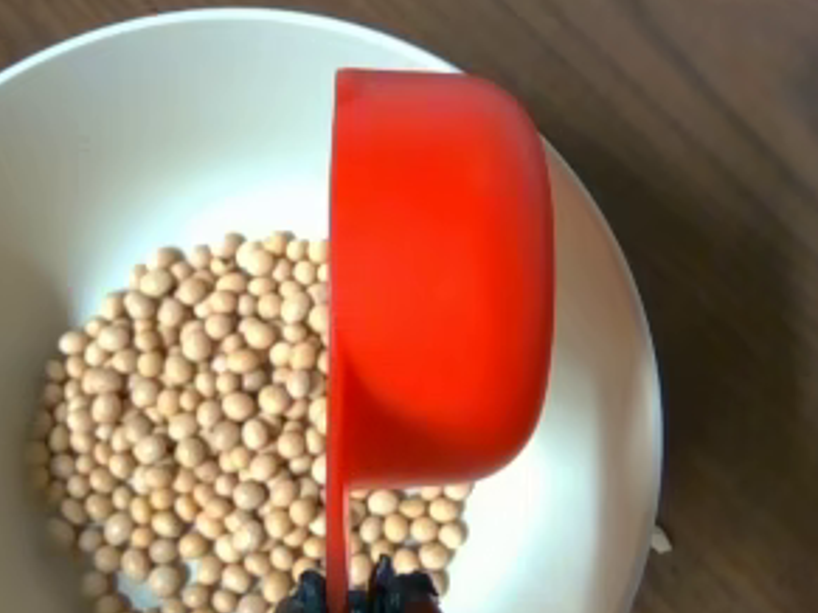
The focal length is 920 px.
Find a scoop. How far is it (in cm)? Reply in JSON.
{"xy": [439, 175], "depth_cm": 10.4}
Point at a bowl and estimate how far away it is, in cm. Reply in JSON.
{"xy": [141, 144], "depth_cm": 21.4}
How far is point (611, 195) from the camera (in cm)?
27.8
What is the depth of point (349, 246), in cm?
10.1
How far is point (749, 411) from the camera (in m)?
0.257
